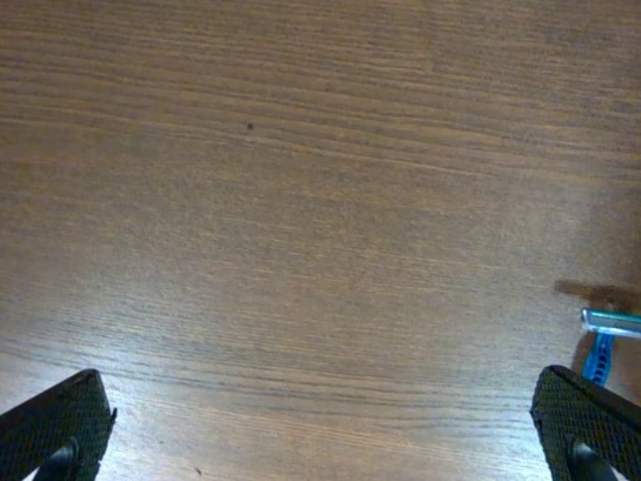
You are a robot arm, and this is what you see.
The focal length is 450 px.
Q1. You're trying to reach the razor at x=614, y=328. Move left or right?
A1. right

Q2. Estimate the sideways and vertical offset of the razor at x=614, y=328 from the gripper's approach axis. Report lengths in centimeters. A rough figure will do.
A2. 16 right, then 8 down

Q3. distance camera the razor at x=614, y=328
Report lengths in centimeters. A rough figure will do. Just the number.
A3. 24

